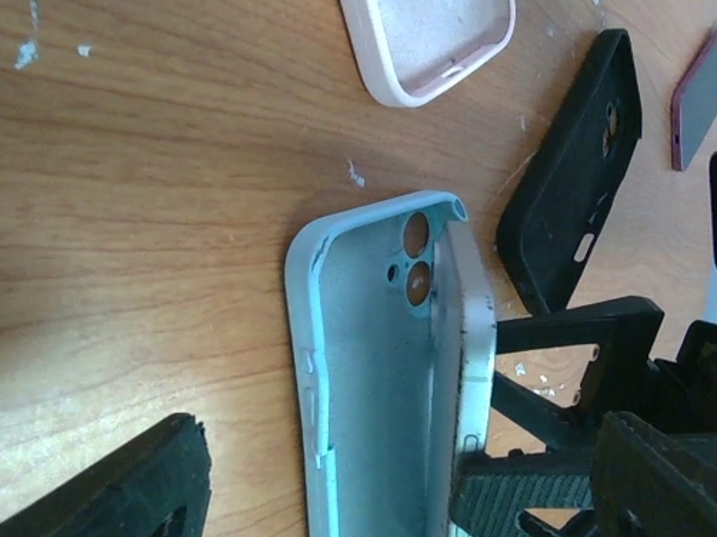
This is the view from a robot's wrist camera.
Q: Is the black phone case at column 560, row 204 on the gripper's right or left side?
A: Right
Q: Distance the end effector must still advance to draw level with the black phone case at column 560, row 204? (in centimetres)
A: 18.9 cm
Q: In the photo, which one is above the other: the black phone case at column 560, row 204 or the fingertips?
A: The black phone case at column 560, row 204
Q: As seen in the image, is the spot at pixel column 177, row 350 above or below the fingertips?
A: Above
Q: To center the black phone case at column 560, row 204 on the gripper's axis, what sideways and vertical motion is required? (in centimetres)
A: Right: 8.0 cm, down: 2.7 cm
